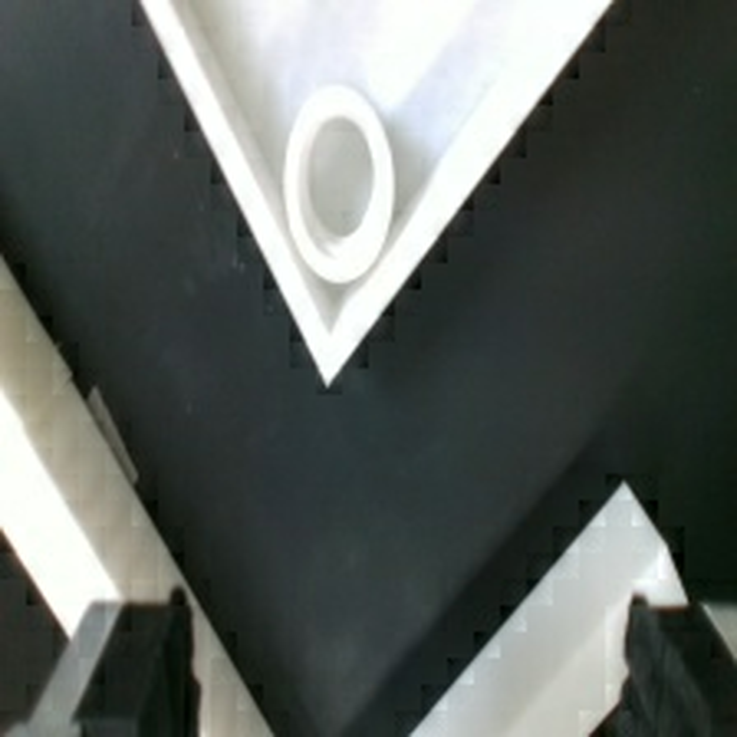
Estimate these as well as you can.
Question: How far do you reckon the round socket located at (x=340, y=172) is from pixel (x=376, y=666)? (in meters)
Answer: 0.114 m

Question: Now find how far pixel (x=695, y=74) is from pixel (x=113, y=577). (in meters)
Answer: 0.221 m

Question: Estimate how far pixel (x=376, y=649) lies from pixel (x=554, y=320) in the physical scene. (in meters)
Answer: 0.102 m

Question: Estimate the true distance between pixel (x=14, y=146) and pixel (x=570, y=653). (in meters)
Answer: 0.216 m

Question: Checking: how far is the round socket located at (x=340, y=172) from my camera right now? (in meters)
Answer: 0.182 m

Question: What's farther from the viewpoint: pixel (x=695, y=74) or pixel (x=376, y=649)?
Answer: pixel (x=376, y=649)

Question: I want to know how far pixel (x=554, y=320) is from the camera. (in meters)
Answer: 0.194 m

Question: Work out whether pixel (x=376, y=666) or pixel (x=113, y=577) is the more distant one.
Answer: pixel (x=376, y=666)

